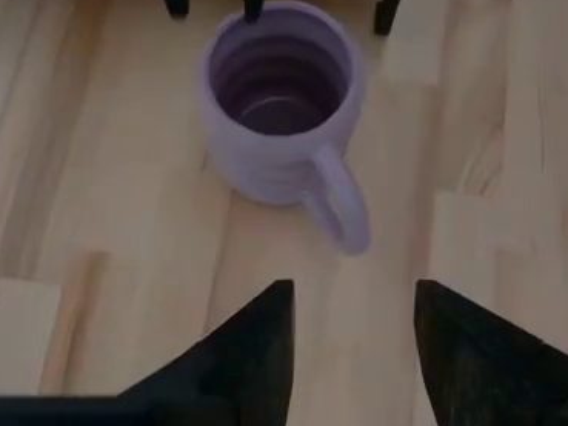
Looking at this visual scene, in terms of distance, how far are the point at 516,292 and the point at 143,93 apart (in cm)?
29.2

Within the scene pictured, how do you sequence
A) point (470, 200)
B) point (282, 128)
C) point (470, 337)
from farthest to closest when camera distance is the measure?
1. point (470, 200)
2. point (282, 128)
3. point (470, 337)

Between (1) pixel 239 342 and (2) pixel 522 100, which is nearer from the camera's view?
(1) pixel 239 342

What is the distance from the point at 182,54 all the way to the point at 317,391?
9.85 inches

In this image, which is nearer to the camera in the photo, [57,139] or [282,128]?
[282,128]

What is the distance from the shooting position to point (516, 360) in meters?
0.067

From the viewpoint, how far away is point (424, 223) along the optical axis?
337mm

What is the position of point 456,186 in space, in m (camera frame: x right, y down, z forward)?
(0.121, -0.018, 0.343)

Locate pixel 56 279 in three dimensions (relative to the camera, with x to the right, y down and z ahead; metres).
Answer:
(-0.145, 0.042, 0.327)

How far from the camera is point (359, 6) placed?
373mm

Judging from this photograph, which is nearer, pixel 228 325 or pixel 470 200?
pixel 228 325

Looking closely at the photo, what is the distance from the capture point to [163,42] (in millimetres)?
366

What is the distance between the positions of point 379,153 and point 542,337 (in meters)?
0.167

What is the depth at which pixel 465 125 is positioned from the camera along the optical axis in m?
0.354

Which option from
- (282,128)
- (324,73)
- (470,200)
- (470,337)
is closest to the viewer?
(470,337)

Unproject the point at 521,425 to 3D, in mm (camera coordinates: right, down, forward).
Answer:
(30, 27, 61)

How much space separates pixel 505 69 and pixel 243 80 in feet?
0.673

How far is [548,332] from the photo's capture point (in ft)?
1.055

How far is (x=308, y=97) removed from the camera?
306 millimetres

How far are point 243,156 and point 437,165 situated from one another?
156 mm

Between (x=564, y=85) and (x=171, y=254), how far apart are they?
312 millimetres

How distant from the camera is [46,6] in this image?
1.218ft

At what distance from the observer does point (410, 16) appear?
0.373m
